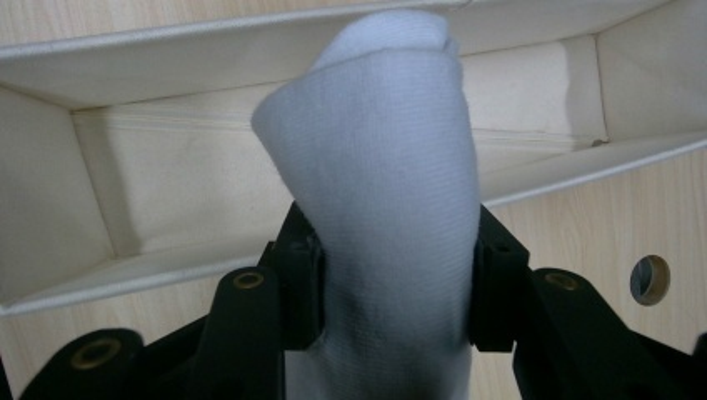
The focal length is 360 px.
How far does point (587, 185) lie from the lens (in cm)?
31.5

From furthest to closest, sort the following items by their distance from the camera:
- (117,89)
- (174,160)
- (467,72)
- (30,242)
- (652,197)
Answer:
(652,197) > (467,72) > (174,160) > (117,89) > (30,242)

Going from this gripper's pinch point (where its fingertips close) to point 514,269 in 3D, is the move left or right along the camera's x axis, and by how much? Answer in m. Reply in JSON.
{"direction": "right", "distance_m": 0.025}

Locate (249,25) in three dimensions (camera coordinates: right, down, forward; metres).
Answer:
(-0.042, -0.072, 0.148)

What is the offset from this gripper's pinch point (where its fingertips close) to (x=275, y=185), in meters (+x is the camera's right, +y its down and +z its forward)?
(-0.061, -0.019, 0.135)

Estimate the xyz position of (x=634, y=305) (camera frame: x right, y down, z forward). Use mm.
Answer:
(266, 99, 337)

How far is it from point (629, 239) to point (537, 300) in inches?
13.55

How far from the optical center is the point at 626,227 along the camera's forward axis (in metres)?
0.33

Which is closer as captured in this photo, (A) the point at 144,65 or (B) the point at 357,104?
(B) the point at 357,104

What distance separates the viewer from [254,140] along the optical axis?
241 millimetres

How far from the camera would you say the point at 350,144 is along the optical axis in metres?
0.07

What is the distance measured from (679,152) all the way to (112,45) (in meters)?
0.29

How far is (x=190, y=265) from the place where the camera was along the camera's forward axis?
0.16m

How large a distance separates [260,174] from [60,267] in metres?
0.12

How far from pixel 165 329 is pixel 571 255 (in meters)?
0.33

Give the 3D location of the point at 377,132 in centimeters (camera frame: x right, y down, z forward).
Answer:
(0.5, -1.4, 7.4)

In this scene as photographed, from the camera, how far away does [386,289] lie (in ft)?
0.26

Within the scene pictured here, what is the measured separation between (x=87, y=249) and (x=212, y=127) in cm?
9.9

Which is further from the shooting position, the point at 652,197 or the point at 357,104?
the point at 652,197

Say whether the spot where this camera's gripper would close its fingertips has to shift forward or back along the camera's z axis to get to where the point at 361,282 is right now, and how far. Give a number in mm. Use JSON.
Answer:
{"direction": "back", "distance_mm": 33}

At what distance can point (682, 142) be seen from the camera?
0.22 m

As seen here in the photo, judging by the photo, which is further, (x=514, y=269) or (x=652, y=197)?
(x=652, y=197)

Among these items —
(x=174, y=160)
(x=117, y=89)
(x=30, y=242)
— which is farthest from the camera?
(x=174, y=160)

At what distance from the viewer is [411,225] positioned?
0.08 m

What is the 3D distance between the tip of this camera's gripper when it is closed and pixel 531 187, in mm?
116

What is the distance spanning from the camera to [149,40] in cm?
14.1

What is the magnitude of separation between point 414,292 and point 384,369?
0.02 meters
